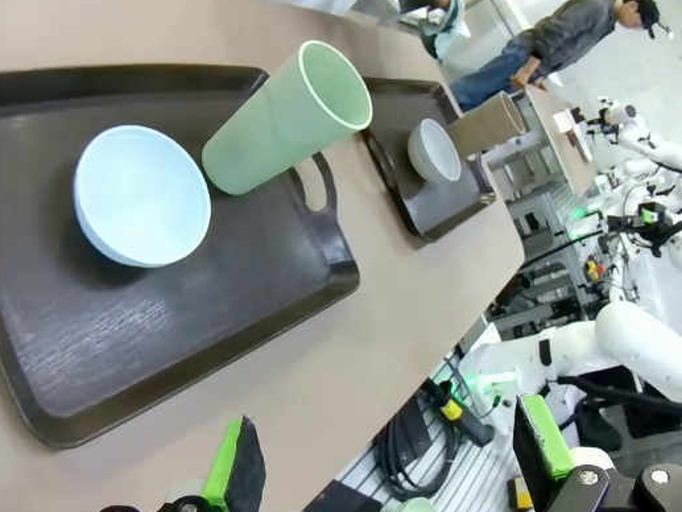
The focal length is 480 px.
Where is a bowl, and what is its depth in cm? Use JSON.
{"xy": [432, 153], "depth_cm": 85.5}
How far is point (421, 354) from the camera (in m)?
0.754
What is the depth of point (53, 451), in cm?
27.1
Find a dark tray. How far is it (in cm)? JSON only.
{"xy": [95, 338], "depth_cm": 32.7}
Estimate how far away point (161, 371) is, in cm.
36.6
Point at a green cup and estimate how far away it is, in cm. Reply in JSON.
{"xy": [311, 103], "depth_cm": 39.1}
